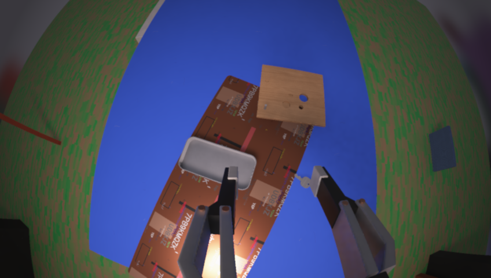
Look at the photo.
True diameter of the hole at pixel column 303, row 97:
2.4 cm
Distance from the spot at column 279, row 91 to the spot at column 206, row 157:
23.7 cm
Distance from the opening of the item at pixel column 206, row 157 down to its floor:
2.0 cm
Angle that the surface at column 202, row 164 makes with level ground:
0°
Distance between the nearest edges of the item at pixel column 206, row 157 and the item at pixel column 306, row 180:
8.9 cm
